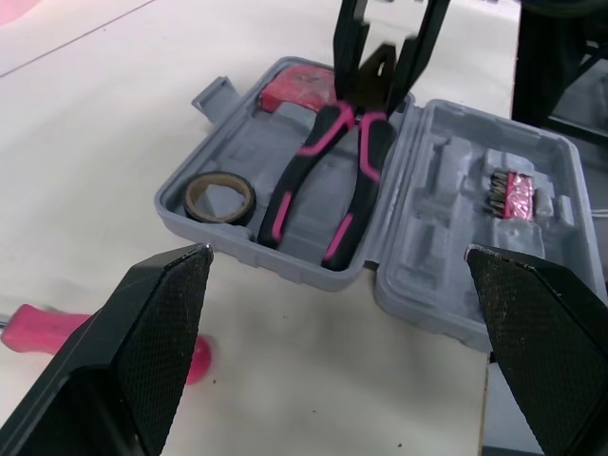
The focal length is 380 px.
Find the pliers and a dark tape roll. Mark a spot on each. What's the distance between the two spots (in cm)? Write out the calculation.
Pliers: at (370, 90), depth ≈ 23.6 cm
Dark tape roll: at (199, 184), depth ≈ 22.9 cm
Offset across the image ≈ 12.1 cm
Depth offset = 23.6 - 22.9 = 0.7 cm
Total distance = √(offset across the image² + depth offset²) = √(12.1² + 0.7²) = 12.1 cm
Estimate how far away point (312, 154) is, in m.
0.23
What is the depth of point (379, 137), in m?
0.22
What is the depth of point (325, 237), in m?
0.22
